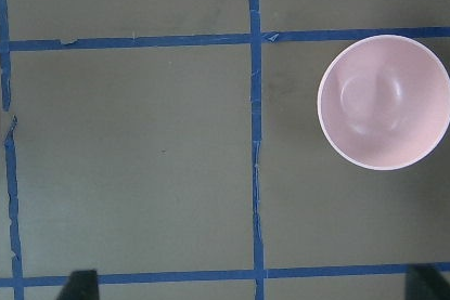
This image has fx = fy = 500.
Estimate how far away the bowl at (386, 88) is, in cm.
45.1
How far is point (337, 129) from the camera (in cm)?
48.0
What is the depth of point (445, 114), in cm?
44.6
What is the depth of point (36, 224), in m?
0.501
